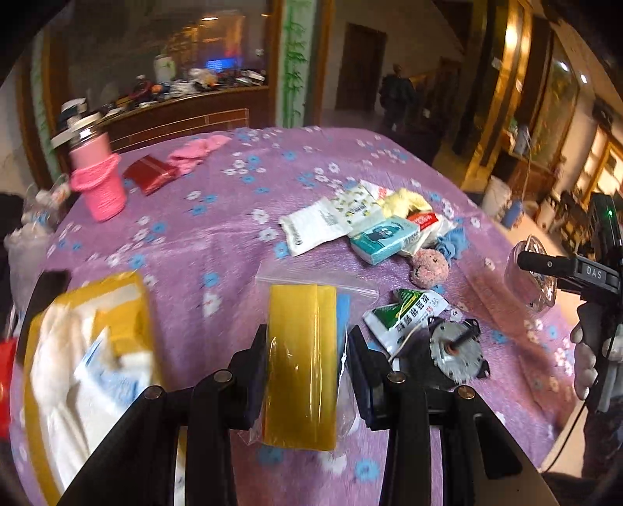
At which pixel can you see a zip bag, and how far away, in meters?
302,366, 0.098m

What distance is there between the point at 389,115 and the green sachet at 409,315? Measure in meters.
Roughly 3.412m.

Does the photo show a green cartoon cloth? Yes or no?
No.

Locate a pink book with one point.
I can't tell, because I don't see any pink book.

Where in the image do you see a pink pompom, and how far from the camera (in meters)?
430,269, 0.258m

